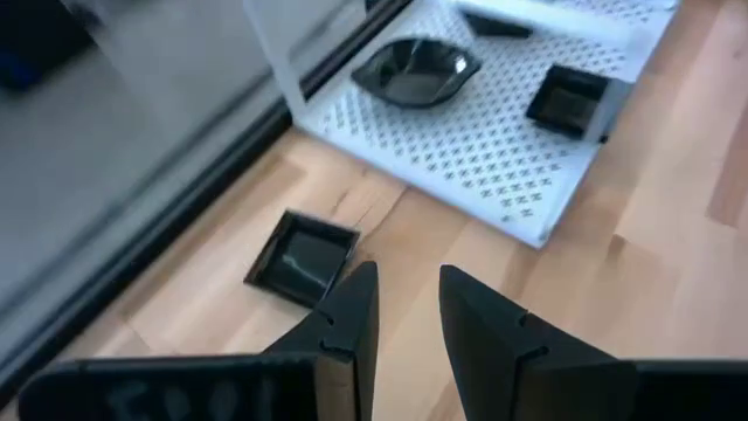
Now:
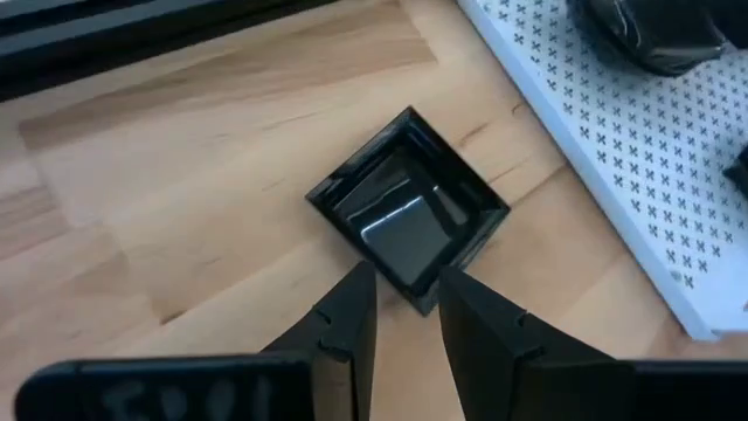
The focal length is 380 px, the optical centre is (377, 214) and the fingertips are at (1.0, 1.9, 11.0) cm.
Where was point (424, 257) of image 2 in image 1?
[327, 285]
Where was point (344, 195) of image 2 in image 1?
[271, 272]
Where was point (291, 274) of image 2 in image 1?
[254, 328]
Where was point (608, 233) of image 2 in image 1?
[452, 213]
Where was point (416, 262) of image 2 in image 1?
[324, 290]
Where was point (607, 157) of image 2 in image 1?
[436, 165]
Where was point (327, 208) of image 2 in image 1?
[264, 282]
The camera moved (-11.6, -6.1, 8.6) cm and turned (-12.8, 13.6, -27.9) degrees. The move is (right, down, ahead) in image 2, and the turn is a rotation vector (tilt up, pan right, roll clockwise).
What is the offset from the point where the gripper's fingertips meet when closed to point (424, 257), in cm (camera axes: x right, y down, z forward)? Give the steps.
In image 1: (327, 285)
Lens distortion: small
Without the rotation = (327, 285) rotated by (12.8, -13.6, 27.9) degrees = (226, 148)
Shift in x = 226 − 424 = -198 px
Pixels from centre = 226 − 377 = -151 px
Depth = (focal length × move right − pixels from centre × move ahead) / shift = (380 × (-11.6) − (-151) × 8.6) / (-198) = (-4408 − (-1298.6)) / (-198) = -3109.4 / (-198) = 15.7 cm
Right of the camera = (x − centre x) × depth / focal length = (424 − 377) × 15.7 / 380 = 1.9 cm
Down from the camera = (y − centre y) × depth / focal length = (257 − 214) × 15.7 / 380 = 1.8 cm
Offset = (right, down, depth) − fingertips = (1.9, 1.8, 15.7) − (1.0, 1.9, 11.0) = (0.9, -0.1, 4.7) cm
Between the fingers? no
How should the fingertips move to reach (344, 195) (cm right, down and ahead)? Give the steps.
In image 1: (271, 272)
Lens distortion: small
Without the rotation = (271, 272) rotated by (12.8, -13.6, 27.9) degrees = (171, 105)
Shift in x = 171 − 344 = -173 px
Pixels from centre = 171 − 377 = -206 px
Depth = (focal length × move right − pixels from centre × move ahead) / shift = (380 × (-11.6) − (-206) × 8.6) / (-173) = (-4408 − (-1771.6)) / (-173) = -2636.4 / (-173) = 15.2 cm
Right of the camera = (x − centre x) × depth / focal length = (344 − 377) × 15.2 / 380 = -1.3 cm
Down from the camera = (y − centre y) × depth / focal length = (195 − 214) × 15.2 / 380 = -0.8 cm
Offset = (right, down, depth) − fingertips = (-1.3, -0.8, 15.2) − (1.0, 1.9, 11.0) = (-2.3, -2.7, 4.2) cm
Between the fingers? no
